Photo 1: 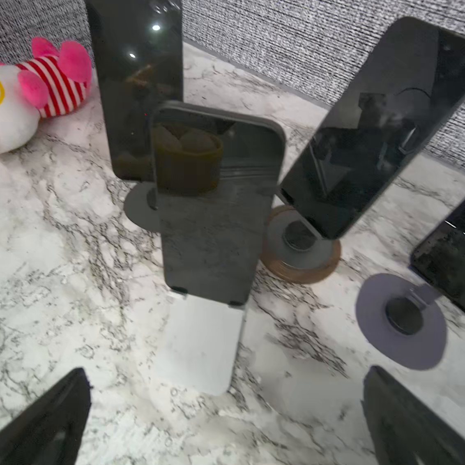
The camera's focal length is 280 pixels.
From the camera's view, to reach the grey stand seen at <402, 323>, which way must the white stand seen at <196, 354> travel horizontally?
right
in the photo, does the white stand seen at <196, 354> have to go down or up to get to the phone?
up
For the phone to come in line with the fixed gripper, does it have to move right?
no
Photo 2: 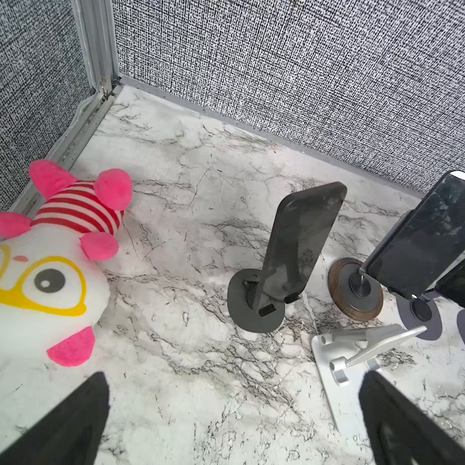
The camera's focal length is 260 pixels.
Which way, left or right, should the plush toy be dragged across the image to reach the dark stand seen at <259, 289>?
right
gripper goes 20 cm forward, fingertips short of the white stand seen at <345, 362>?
no
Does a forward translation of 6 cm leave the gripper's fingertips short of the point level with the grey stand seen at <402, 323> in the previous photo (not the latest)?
yes
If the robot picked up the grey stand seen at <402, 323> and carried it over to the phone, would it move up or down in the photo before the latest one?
up
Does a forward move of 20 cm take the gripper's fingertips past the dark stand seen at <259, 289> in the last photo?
yes
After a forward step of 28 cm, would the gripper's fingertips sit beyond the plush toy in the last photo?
yes
